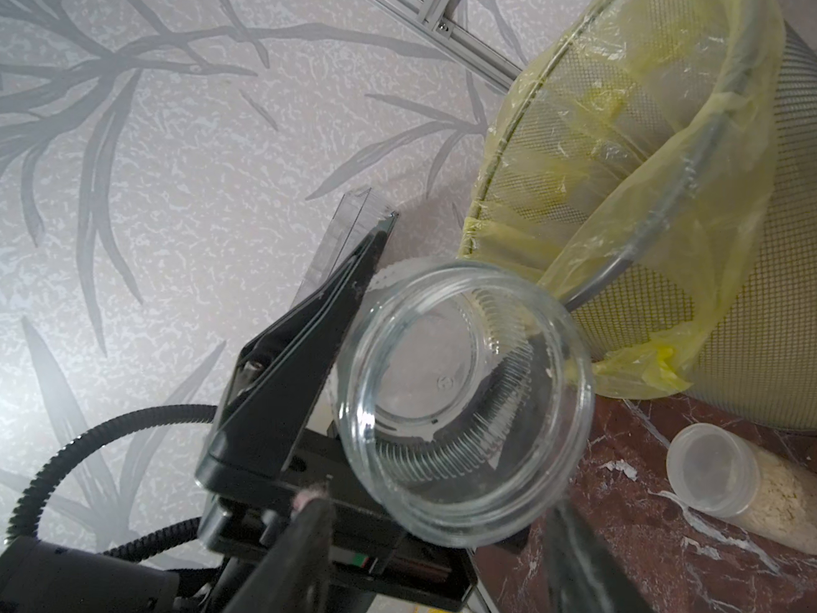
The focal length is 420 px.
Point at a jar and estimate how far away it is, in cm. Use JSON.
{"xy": [735, 482], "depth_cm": 27.0}
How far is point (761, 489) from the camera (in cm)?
27.4
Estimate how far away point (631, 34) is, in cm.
33.3
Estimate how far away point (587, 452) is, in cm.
53.9
